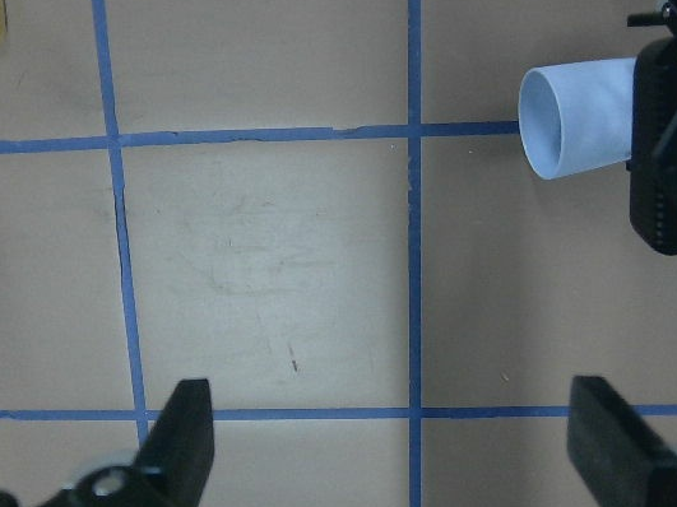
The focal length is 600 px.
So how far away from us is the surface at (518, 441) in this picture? I'd say 50.9 cm.
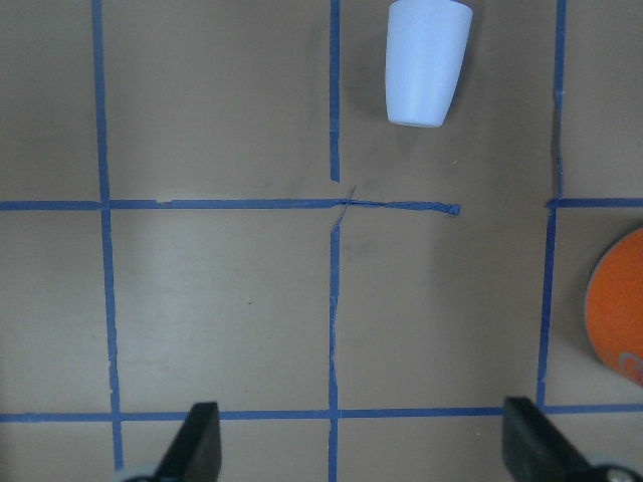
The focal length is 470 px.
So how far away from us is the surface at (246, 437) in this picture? I'd say 53.0 cm.
